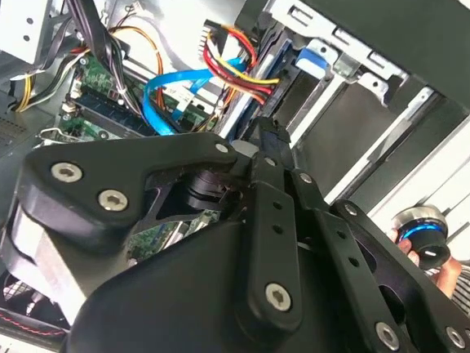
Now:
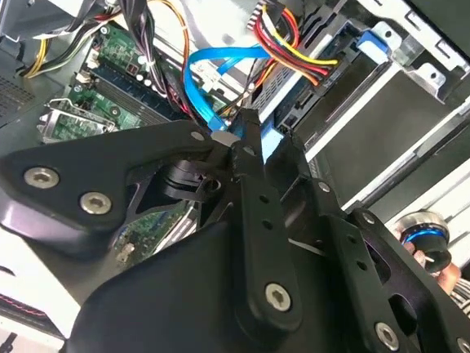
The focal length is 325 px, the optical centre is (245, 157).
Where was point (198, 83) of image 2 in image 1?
[172, 103]
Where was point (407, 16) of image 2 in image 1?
[334, 33]
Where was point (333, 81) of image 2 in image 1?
[277, 99]
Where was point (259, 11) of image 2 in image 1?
[205, 38]
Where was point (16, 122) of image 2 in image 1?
[8, 156]
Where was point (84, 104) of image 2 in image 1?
[73, 131]
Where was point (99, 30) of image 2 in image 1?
[79, 62]
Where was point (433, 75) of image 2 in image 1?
[375, 84]
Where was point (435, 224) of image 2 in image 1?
[432, 218]
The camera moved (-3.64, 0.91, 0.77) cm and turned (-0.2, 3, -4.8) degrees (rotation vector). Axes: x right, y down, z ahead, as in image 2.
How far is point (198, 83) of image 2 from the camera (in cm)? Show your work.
Same point in image 1: (172, 103)
Lens distortion: small
With the camera's turn undone = (172, 103) rotated by (0.2, -3, 4.8) degrees = (159, 94)
Parallax in x = 159 - 198 = -39 px
Pixels from centre = 159 - 245 = -86 px
Depth = (focal length * move right - pixels from centre * move ahead) / parallax = (325 * (-3.64) - (-86) * 0.77) / (-39) = (-1183 - (-66.22)) / (-39) = -1116.78 / (-39) = 28.6 cm
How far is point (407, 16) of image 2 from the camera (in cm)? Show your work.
Same point in image 1: (334, 33)
Lens distortion: small
With the camera's turn undone = (334, 33) rotated by (0.2, -3, 4.8) degrees = (326, 40)
Parallax in x = 326 - 407 = -81 px
Pixels from centre = 326 - 245 = 81 px
Depth = (focal length * move right - pixels from centre * move ahead) / parallax = (325 * (-3.64) - 81 * 0.77) / (-81) = (-1183 - 62.37) / (-81) = -1245.37 / (-81) = 15.4 cm
